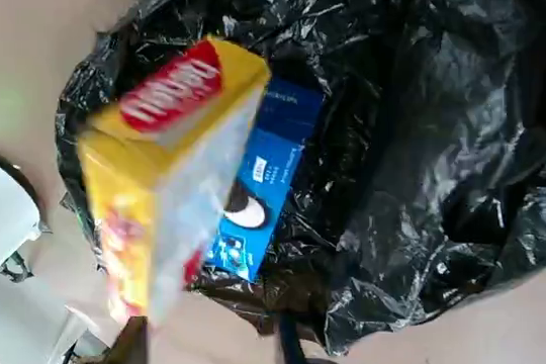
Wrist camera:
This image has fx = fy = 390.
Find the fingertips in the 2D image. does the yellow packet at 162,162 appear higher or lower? higher
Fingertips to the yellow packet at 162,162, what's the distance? 0.07 meters
